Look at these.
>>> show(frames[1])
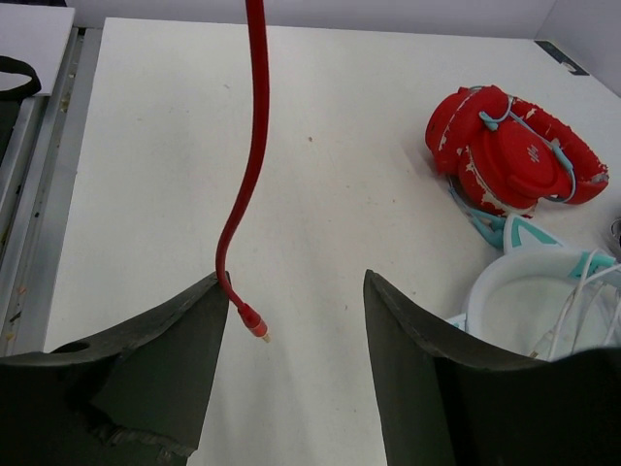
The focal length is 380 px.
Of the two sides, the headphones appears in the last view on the right.
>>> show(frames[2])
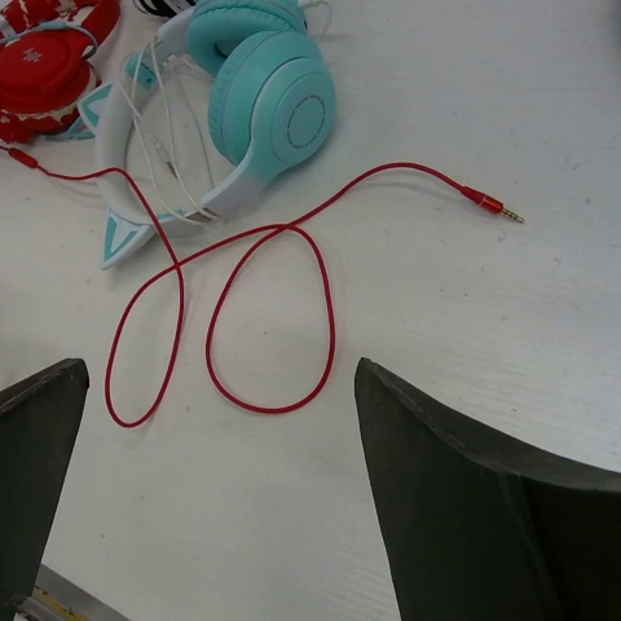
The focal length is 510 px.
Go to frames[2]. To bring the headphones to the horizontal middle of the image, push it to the right.
